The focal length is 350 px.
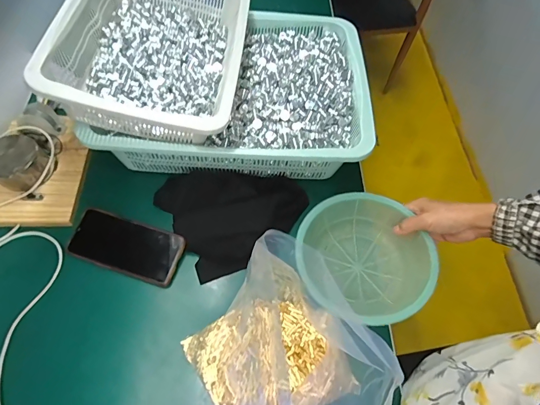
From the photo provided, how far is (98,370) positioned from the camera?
45.8 centimetres

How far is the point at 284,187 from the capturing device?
1.799ft

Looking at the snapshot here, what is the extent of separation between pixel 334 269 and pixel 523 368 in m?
0.268

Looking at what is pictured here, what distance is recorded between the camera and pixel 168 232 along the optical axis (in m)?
0.537

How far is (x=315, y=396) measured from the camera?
0.394 meters

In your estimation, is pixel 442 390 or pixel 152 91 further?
pixel 152 91

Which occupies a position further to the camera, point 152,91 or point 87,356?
point 152,91

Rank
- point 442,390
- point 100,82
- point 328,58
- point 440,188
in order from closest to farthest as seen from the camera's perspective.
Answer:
point 442,390, point 100,82, point 328,58, point 440,188

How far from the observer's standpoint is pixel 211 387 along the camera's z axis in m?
0.398

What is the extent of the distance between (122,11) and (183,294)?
19.01 inches

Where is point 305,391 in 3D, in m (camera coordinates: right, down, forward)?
(0.040, 0.210, 0.395)

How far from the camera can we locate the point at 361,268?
1.778ft

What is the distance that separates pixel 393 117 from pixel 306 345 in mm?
1669

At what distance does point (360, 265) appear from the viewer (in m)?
0.544

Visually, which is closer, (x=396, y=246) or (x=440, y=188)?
(x=396, y=246)

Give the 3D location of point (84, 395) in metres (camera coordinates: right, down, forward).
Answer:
(-0.233, 0.242, 0.444)

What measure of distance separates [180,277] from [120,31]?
41.1 cm

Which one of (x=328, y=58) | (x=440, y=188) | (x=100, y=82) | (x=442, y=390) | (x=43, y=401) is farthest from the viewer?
(x=440, y=188)

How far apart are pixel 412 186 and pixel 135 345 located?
1.598 m

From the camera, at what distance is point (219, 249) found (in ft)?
1.728

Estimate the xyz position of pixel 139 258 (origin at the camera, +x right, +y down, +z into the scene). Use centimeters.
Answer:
(-19.4, 8.2, 52.4)

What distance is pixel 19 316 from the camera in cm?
46.9

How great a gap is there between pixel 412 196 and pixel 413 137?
0.297m
